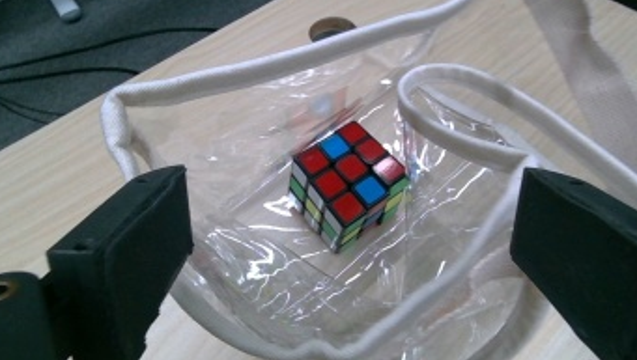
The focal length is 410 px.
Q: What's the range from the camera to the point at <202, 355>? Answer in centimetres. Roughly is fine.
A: About 26 centimetres.
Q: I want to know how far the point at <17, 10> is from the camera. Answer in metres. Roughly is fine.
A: I'd say 1.46 metres.
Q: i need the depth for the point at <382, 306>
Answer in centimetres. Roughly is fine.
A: 27 centimetres from the camera.
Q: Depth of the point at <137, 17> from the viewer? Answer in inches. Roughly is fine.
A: About 56 inches.
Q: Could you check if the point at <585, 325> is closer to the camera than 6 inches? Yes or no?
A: yes
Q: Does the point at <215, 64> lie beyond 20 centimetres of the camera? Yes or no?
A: yes
